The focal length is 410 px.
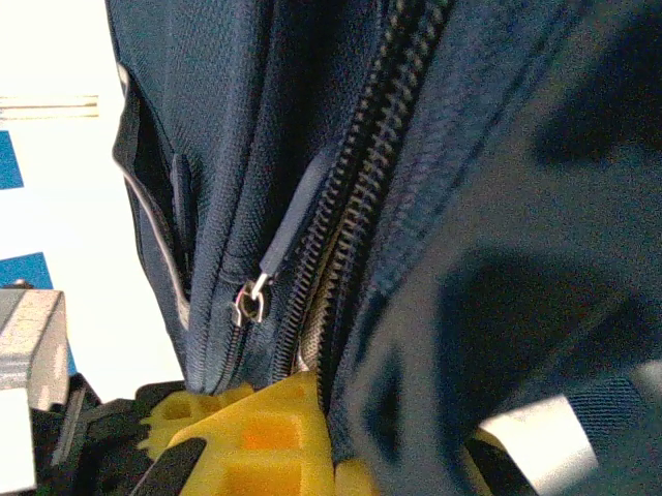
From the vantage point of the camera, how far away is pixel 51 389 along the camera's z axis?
4.98 inches

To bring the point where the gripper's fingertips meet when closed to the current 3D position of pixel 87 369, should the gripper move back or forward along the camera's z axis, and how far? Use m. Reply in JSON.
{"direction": "forward", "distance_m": 0.564}

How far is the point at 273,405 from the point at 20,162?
78.0 cm

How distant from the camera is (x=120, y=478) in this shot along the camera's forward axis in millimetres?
133

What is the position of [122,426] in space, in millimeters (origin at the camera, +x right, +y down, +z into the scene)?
(-76, 66, 148)

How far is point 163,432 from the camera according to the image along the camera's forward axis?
0.15 meters

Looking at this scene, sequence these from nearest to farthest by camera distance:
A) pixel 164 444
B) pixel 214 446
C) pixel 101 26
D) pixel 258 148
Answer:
1. pixel 214 446
2. pixel 258 148
3. pixel 164 444
4. pixel 101 26

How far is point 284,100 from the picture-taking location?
80mm

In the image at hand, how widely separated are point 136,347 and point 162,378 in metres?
0.07

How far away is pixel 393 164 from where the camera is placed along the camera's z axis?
0.209ft

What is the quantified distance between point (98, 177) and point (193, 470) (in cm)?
78.0

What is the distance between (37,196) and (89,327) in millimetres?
230

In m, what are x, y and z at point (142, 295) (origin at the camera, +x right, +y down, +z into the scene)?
(-0.332, 0.083, 0.718)

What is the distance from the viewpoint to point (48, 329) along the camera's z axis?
0.11 meters

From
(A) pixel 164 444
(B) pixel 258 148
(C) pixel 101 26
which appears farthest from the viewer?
(C) pixel 101 26

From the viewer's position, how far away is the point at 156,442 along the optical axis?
0.472 feet

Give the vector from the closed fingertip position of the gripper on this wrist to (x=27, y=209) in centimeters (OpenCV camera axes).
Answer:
(-48.9, -9.6, 55.6)

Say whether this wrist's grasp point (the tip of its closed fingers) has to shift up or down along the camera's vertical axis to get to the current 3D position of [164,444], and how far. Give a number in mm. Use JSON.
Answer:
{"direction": "down", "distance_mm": 36}

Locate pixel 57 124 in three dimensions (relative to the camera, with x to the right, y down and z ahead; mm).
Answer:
(-468, -213, 693)

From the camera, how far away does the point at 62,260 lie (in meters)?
0.66

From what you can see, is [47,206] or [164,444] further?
[47,206]

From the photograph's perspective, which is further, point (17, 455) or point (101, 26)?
point (101, 26)

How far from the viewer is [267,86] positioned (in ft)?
0.26

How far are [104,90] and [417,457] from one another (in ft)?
2.33

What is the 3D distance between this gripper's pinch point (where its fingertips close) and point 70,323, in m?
0.71
